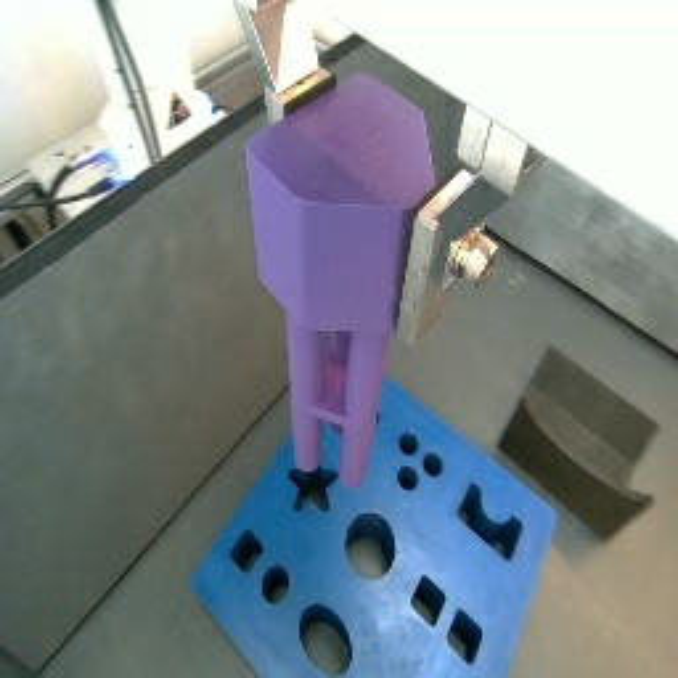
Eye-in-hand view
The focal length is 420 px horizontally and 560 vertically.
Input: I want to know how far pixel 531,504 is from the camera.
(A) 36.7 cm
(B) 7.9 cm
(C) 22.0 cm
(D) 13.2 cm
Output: A
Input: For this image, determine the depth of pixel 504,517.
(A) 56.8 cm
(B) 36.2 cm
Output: B
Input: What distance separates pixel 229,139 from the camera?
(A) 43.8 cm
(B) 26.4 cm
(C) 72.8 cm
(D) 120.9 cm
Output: A
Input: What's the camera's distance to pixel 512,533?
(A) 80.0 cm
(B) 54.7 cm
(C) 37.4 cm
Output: C
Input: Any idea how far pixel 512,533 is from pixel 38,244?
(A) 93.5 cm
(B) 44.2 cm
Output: B
